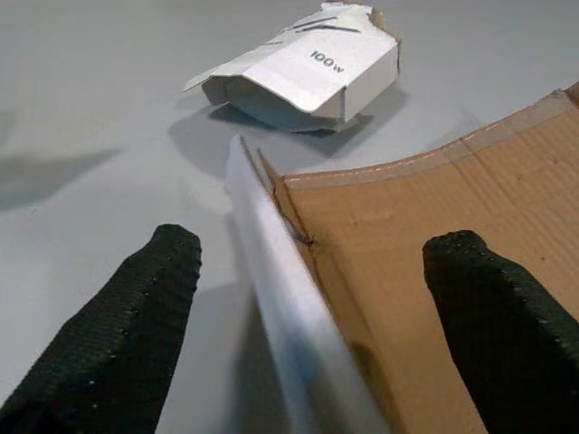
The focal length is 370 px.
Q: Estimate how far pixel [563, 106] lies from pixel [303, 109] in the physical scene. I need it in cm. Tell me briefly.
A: About 14.1 centimetres, straight-line.
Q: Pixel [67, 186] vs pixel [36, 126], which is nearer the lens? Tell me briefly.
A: It's pixel [67, 186].
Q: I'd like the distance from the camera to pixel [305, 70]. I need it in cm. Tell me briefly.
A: It's about 19.5 centimetres away.
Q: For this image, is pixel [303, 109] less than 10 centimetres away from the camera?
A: no
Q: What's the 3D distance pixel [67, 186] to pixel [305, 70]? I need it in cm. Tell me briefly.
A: roughly 13.7 centimetres
